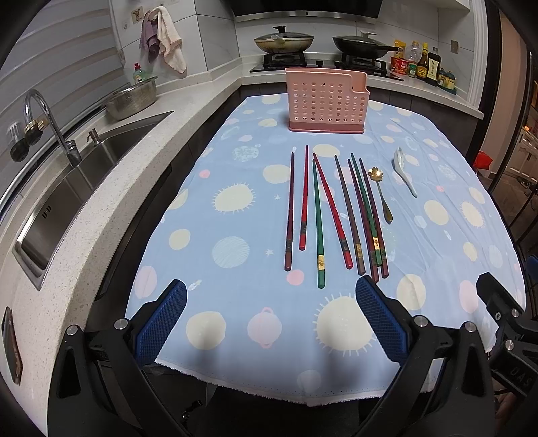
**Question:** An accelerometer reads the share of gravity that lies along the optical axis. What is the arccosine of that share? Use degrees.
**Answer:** 40°

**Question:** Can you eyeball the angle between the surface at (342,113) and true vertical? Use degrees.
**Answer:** 1°

